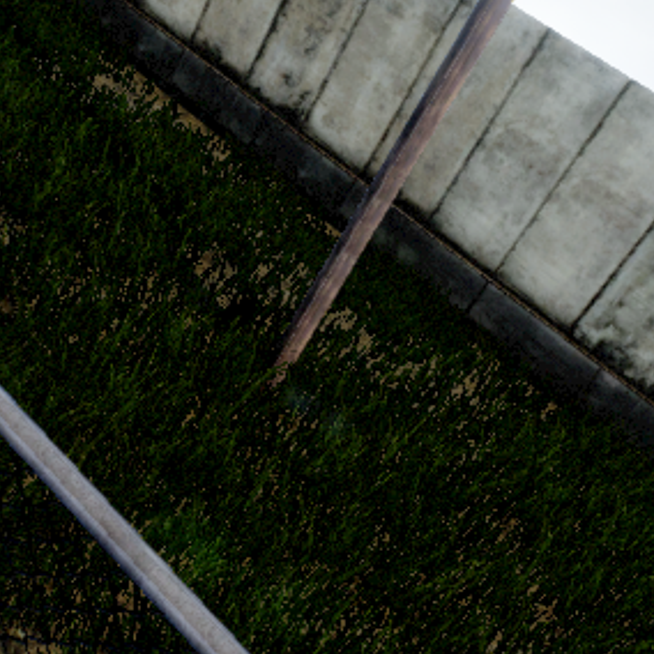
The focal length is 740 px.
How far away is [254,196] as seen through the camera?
9526 mm

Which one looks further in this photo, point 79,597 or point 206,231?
point 206,231

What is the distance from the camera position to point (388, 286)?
9.37 meters

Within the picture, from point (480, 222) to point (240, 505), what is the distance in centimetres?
615

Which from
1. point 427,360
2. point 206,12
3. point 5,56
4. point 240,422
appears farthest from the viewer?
point 206,12

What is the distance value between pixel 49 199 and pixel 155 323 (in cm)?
171

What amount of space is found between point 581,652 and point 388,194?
356cm

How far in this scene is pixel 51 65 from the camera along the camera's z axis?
972cm

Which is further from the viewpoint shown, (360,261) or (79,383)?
(360,261)

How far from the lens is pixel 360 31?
1018 centimetres

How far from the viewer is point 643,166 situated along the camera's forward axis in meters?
8.61

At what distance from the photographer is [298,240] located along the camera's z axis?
9.23 meters

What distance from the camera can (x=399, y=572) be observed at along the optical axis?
5.10 metres

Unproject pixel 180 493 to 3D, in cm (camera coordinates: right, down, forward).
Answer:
(-89, 103, 461)

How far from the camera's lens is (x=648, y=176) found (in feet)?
28.2

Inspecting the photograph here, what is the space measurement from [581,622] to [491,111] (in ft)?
20.7

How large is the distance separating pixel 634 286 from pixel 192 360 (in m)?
5.82

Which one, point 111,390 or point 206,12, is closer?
point 111,390

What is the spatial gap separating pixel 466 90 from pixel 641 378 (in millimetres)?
4323

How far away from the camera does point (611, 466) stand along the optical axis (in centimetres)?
814

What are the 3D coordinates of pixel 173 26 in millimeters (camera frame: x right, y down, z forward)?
(-2416, -4791, 11786)

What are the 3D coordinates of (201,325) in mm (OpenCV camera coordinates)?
(-1066, -16, 6380)

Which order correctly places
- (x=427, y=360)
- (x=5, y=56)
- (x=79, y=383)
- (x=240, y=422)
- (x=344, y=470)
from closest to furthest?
(x=79, y=383)
(x=344, y=470)
(x=240, y=422)
(x=427, y=360)
(x=5, y=56)
